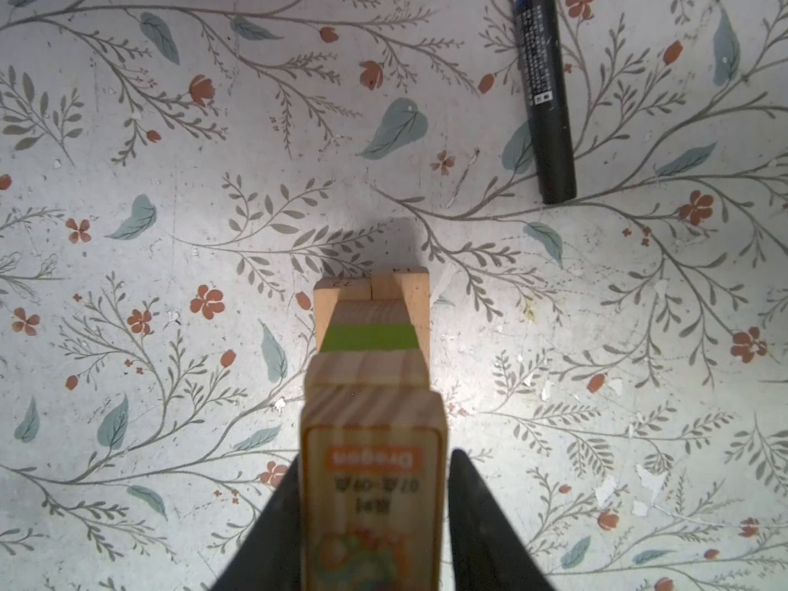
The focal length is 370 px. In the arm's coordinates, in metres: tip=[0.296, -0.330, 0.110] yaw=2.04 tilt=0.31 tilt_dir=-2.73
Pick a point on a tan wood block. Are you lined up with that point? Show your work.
Tan wood block: pixel (332, 290)
Where the gripper would land: (376, 476)
Gap right in the picture ≈ -0.017 m
Gap up in the picture ≈ 0.029 m
Picture right, in the arm's axes = (cos(yaw), sin(yaw)) = (cos(2.04), sin(2.04)) = (-0.452, 0.892)
Picture up, in the arm's axes = (-sin(yaw), cos(yaw)) = (-0.892, -0.452)
Move = gap right × picture right + gap up × picture up = -0.017 × (-0.452, 0.892) + 0.029 × (-0.892, -0.452) = (-0.018, -0.028) m
New position = tip + move = (0.296, -0.330) + (-0.018, -0.028) = (0.278, -0.358) m
Distance to move = √((-0.018)² + (-0.028)²) = 0.033 m
Lined up (within 0.02 m)? 0.033 ≥ 0.02, so no
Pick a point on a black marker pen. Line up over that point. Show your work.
Black marker pen: pixel (545, 19)
Where the gripper would land: (376, 476)
Gap right in the picture ≈ 0.071 m
Gap up in the picture ≈ 0.131 m
Picture right, in the arm's axes = (cos(yaw), sin(yaw)) = (cos(2.04), sin(2.04)) = (-0.452, 0.892)
Picture up, in the arm's axes = (-sin(yaw), cos(yaw)) = (-0.892, -0.452)
Move = gap right × picture right + gap up × picture up = 0.071 × (-0.452, 0.892) + 0.131 × (-0.892, -0.452) = (-0.149, 0.004) m
New position = tip + move = (0.296, -0.330) + (-0.149, 0.004) = (0.147, -0.326) m
Distance to move = √((-0.149)² + 0.004²) = 0.149 m
Lined up before the move (within 0.02 m)? 0.149 ≥ 0.02, so no
